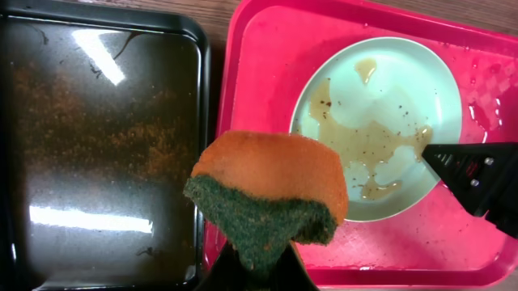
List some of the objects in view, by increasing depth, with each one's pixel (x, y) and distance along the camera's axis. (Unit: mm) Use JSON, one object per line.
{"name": "black baking tray", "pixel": [104, 110], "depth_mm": 231}
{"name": "pink tray", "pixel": [273, 47], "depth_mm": 241}

